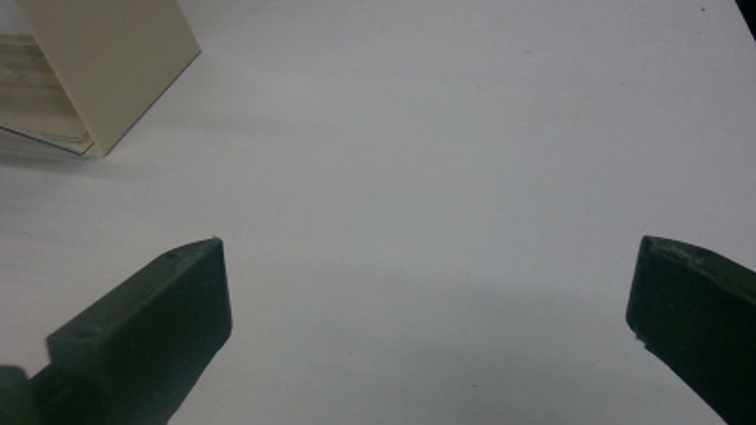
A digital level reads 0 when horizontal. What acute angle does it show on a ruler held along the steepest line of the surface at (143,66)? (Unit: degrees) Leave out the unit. 85
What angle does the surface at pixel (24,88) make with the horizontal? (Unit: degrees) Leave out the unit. 2
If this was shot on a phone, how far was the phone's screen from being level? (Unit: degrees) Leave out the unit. 40
